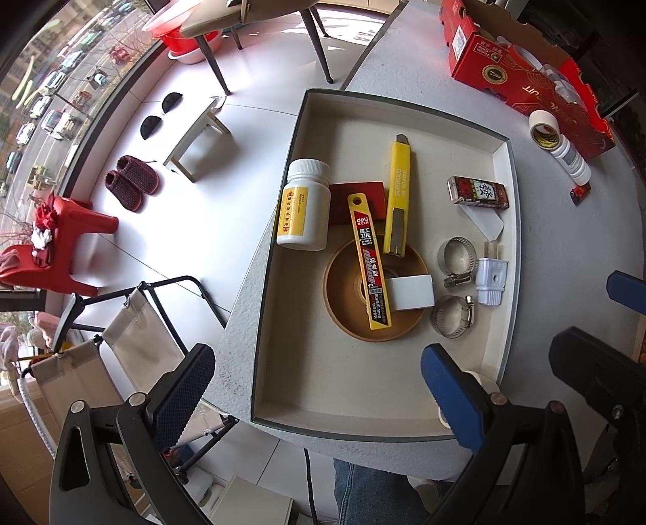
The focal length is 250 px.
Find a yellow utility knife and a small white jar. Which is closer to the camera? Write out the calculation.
Yellow utility knife: at (400, 157), depth ≈ 19.1 cm
Small white jar: at (303, 214), depth ≈ 16.2 cm
Depths: 16.2 < 19.1
Closer to the camera: small white jar
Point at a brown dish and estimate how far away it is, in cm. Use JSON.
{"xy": [344, 296], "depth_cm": 19.2}
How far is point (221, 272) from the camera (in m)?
0.777
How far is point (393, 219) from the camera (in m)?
0.178
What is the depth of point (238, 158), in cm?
79.6
